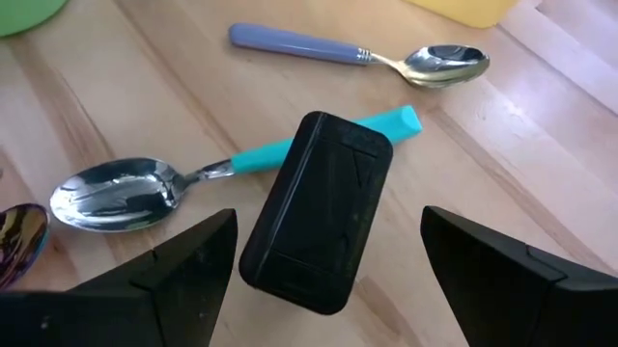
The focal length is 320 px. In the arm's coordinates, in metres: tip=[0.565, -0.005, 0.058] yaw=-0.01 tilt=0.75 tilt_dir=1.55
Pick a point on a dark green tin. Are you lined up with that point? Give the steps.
Dark green tin: pixel (319, 212)
Going straight down, the gripper lands at: (337, 226)
Gap right in the image ≈ -0.007 m
Gap up in the image ≈ 0.001 m
Image right, in the arm's axes = (cos(yaw), sin(yaw)) = (cos(-0.01), sin(-0.01)) = (1.000, -0.010)
Image up, in the arm's axes = (-sin(yaw), cos(yaw)) = (0.010, 1.000)
Move = gap right * image right + gap up * image up = -0.007 * (1.000, -0.010) + 0.001 * (0.010, 1.000) = (-0.007, 0.001) m
New position = tip + move = (0.565, -0.005) + (-0.007, 0.001) = (0.558, -0.004) m
Distance to move = sqrt((-0.007)^2 + 0.001^2) = 0.007 m
Lined up (within 0.02 m)? 0.007 < 0.02, so yes
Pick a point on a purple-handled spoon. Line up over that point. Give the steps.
Purple-handled spoon: pixel (337, 50)
Going straight down, the gripper lands at: (337, 226)
Gap right in the image ≈ 0.009 m
Gap up in the image ≈ 0.128 m
Image right, in the arm's axes = (cos(yaw), sin(yaw)) = (cos(-0.01), sin(-0.01)) = (1.000, -0.010)
Image up, in the arm's axes = (-sin(yaw), cos(yaw)) = (0.010, 1.000)
Move = gap right * image right + gap up * image up = 0.009 * (1.000, -0.010) + 0.128 * (0.010, 1.000) = (0.010, 0.128) m
New position = tip + move = (0.565, -0.005) + (0.010, 0.128) = (0.575, 0.123) m
Distance to move = sqrt(0.010^2 + 0.128^2) = 0.128 m
Lined up before the move (within 0.02 m)? 0.128 >= 0.02, so no
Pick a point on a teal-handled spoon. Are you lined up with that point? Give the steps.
Teal-handled spoon: pixel (145, 188)
Going straight down, the gripper lands at: (337, 226)
Gap right in the image ≈ -0.091 m
Gap up in the image ≈ 0.028 m
Image right, in the arm's axes = (cos(yaw), sin(yaw)) = (cos(-0.01), sin(-0.01)) = (1.000, -0.010)
Image up, in the arm's axes = (-sin(yaw), cos(yaw)) = (0.010, 1.000)
Move = gap right * image right + gap up * image up = -0.091 * (1.000, -0.010) + 0.028 * (0.010, 1.000) = (-0.091, 0.029) m
New position = tip + move = (0.565, -0.005) + (-0.091, 0.029) = (0.474, 0.024) m
Distance to move = sqrt((-0.091)^2 + 0.029^2) = 0.096 m
Lined up (within 0.02 m)? 0.096 >= 0.02, so no
